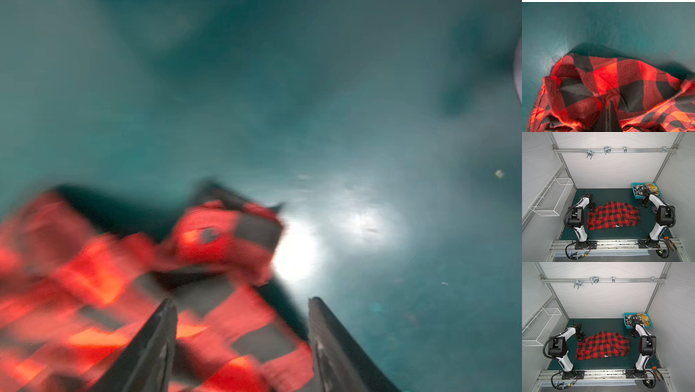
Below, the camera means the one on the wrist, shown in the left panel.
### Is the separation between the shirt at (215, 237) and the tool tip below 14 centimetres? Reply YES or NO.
YES

